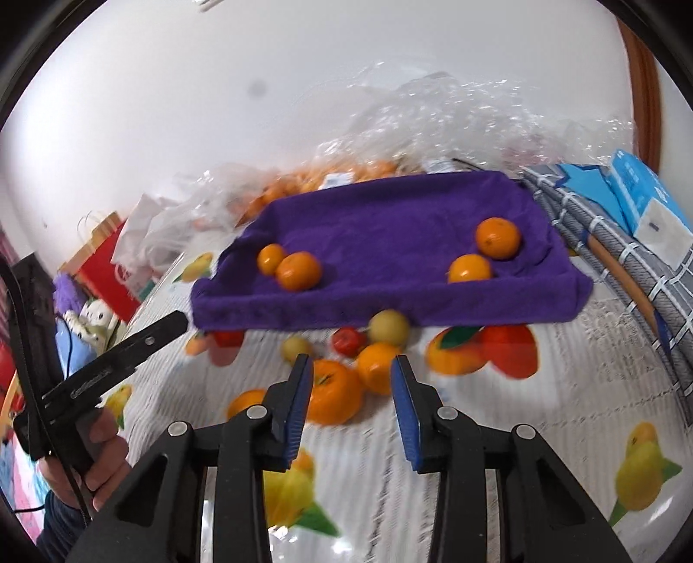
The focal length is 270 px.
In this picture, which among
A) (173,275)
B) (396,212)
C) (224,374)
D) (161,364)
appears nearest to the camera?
(224,374)

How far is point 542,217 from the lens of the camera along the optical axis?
7.43 inches

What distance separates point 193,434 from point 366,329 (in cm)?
14.6

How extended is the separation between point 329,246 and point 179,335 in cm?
18.4

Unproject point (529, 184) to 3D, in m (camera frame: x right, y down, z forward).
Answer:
(0.206, -0.128, 0.240)

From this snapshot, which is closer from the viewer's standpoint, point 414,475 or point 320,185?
point 414,475

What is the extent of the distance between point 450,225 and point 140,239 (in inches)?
24.37

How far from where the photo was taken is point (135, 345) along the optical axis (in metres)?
0.127

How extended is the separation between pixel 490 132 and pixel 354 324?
0.376 meters

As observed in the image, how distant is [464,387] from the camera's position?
0.501 ft

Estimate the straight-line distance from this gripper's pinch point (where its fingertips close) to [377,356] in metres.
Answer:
0.032

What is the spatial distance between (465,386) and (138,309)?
467 millimetres

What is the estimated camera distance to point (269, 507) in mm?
119

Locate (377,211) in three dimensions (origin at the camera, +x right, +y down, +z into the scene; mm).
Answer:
(33, -107, 329)

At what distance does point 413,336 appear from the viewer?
191 millimetres

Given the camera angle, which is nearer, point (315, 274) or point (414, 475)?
point (414, 475)

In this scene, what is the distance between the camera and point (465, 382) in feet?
0.509

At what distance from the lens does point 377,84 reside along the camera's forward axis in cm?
34.4

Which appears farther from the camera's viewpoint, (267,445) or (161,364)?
(161,364)

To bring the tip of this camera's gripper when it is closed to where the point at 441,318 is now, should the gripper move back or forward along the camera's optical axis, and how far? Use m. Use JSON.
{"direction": "forward", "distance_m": 0.052}

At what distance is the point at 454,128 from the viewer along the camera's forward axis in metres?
0.336

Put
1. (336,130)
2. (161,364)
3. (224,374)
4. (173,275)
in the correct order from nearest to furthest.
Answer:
1. (224,374)
2. (161,364)
3. (173,275)
4. (336,130)

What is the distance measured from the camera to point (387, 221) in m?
0.305

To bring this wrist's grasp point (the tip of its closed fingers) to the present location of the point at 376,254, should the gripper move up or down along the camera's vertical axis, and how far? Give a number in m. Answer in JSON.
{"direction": "up", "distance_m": 0.077}

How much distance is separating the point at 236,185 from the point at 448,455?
17.10 inches

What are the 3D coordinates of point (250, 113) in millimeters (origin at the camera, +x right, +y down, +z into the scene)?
(-199, -359, 411)

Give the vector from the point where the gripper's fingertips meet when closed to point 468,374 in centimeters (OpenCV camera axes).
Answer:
(7.6, 1.6, 2.9)
